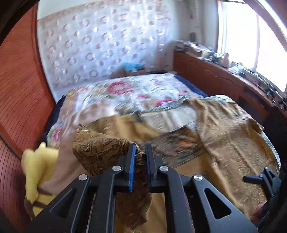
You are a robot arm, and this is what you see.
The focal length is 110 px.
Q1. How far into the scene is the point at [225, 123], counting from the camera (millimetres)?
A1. 278 mm

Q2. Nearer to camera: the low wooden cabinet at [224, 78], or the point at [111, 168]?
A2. the point at [111, 168]

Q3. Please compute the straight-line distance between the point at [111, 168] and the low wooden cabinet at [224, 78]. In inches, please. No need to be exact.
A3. 61 in

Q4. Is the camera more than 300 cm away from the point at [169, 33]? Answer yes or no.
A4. no

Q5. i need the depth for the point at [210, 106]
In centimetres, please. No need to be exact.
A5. 34 cm

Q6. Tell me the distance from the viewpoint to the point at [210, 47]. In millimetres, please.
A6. 1265 mm

